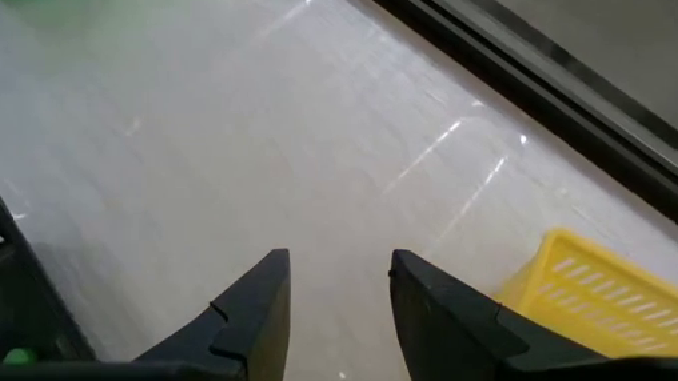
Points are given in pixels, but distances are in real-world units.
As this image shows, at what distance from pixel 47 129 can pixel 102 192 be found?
0.056 metres

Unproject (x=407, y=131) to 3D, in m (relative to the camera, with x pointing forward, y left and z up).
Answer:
(0.290, -0.045, 0.039)

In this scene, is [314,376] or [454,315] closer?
[454,315]

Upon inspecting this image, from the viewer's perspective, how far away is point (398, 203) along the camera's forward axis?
0.880 feet

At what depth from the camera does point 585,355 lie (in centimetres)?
6.2

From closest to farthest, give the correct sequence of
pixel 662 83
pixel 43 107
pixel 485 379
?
pixel 485 379 < pixel 43 107 < pixel 662 83

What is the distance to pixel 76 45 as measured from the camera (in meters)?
0.279

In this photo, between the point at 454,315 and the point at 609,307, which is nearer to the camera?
the point at 454,315

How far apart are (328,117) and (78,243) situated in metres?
0.167

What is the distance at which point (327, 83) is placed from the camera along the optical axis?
296 mm

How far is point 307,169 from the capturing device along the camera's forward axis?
0.268 meters

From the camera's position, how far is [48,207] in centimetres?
23.4

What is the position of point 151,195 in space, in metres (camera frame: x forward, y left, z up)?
(0.247, 0.110, -0.003)

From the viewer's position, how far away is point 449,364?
76 mm

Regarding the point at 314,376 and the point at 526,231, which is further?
the point at 526,231

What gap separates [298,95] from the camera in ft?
0.948

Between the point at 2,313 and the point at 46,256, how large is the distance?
0.112 feet

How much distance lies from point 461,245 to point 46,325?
0.230m

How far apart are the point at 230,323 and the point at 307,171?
20.3cm

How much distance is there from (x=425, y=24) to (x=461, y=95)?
61mm

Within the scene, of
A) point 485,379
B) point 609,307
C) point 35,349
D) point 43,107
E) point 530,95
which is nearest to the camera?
point 485,379

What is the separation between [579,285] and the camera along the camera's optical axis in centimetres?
22.7

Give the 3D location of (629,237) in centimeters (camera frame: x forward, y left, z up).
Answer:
(28.2, -18.1, -3.0)
